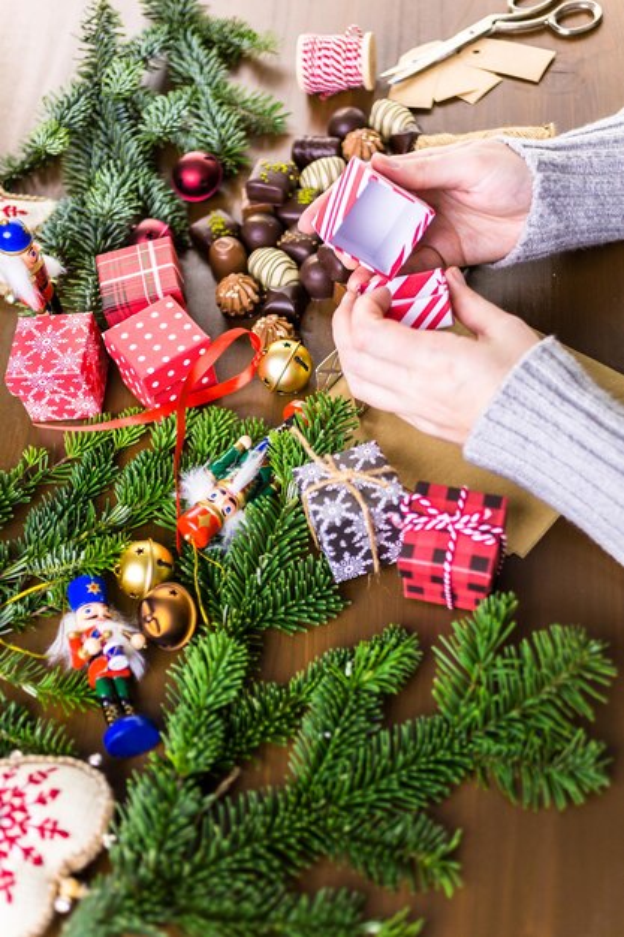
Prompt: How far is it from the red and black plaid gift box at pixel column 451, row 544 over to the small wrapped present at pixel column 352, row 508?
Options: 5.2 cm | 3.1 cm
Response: 5.2 cm

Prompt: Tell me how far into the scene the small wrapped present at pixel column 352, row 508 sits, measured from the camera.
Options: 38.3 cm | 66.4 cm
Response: 66.4 cm

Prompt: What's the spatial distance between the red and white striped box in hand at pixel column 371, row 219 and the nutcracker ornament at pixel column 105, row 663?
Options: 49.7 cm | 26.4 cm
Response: 26.4 cm

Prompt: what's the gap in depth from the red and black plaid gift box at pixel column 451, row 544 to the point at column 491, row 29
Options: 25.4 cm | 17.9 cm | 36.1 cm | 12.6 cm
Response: 25.4 cm

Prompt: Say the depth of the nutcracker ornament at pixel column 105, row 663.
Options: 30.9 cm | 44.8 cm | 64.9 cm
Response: 64.9 cm

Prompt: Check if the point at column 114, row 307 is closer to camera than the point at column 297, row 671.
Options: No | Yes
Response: No

